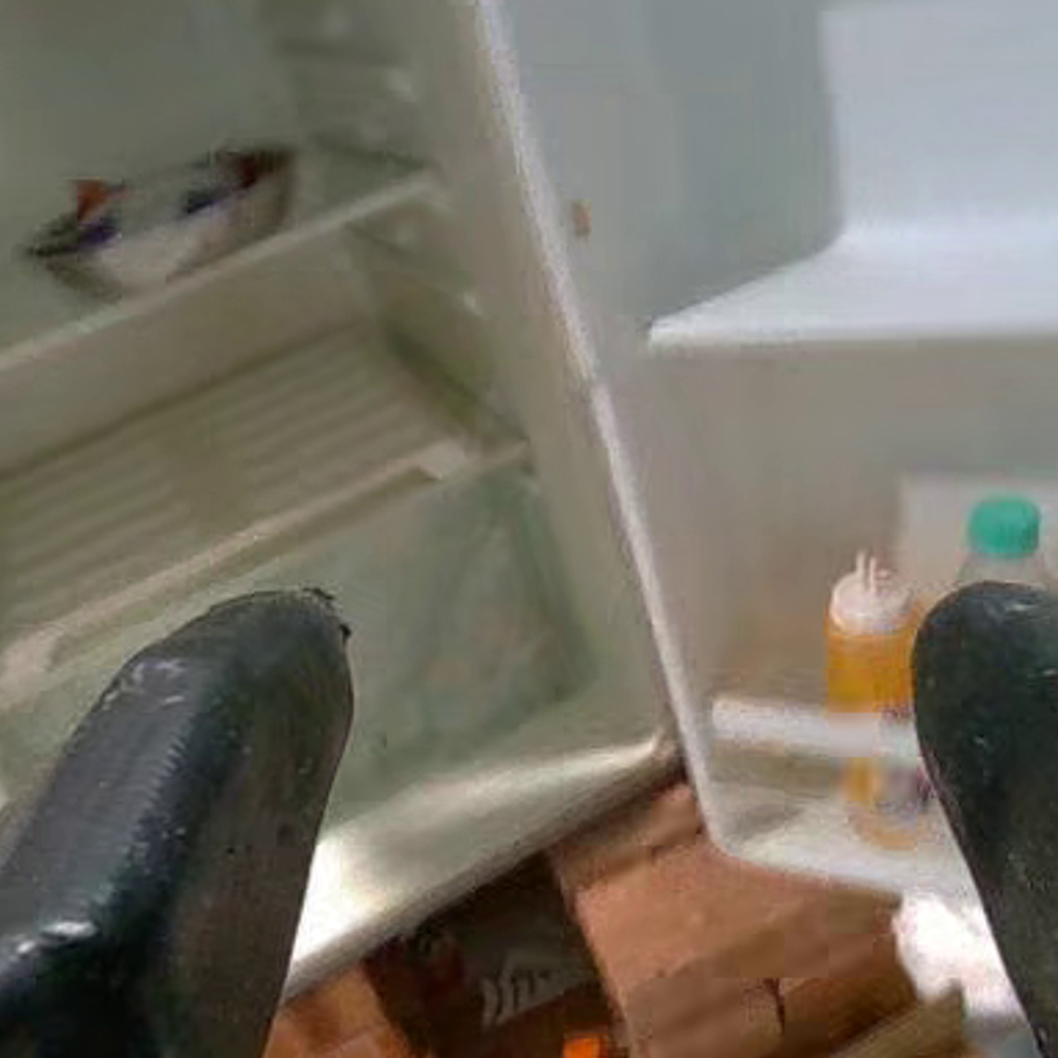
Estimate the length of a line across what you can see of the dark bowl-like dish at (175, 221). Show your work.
True size ≈ 13.7 cm
Opposite edges: (29, 256), (292, 194)
Size in pixels = √((292 − 29)² + (256 − 194)²) = 270 px
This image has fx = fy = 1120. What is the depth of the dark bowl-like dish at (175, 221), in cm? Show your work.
Distance from the camera = focal length × true size ÷ size in pixels = 1120 × 13.7 ÷ 270 = 56.8 cm
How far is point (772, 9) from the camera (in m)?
0.425
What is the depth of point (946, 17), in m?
0.403
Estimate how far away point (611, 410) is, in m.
0.485
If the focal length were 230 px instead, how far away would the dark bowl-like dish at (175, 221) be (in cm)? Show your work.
Distance from the camera = focal length × true size ÷ size in pixels = 230 × 13.7 ÷ 270 = 11.7 cm
